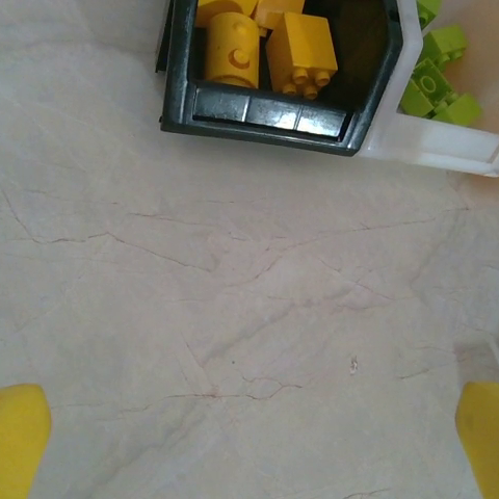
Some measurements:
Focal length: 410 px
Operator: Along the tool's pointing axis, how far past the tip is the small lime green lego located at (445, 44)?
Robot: 26 centimetres
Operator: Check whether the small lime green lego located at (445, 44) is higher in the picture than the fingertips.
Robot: yes
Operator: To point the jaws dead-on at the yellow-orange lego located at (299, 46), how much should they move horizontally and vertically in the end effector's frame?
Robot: right by 3 centimetres and up by 8 centimetres
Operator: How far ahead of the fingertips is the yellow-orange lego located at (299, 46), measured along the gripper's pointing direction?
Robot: 21 centimetres
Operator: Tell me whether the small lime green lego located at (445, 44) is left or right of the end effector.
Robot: right
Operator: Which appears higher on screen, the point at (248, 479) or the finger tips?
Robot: the finger tips
